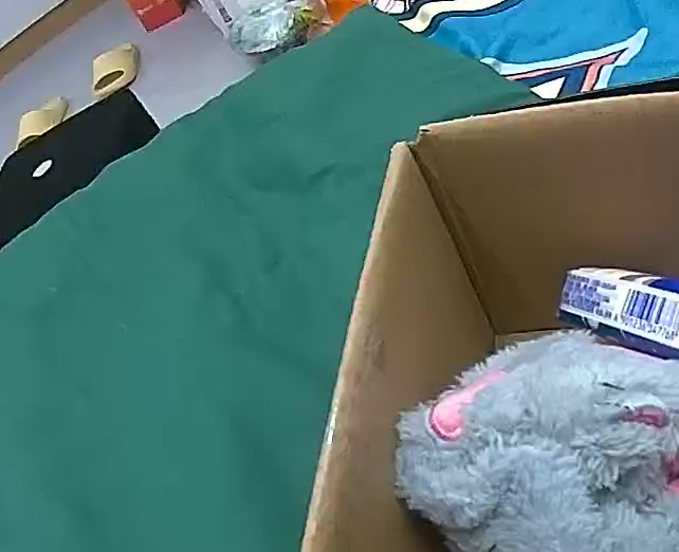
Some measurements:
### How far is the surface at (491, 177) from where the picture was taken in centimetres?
23.7

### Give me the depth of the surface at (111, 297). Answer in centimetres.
44.0

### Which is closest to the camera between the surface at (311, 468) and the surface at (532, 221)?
surface at (532, 221)

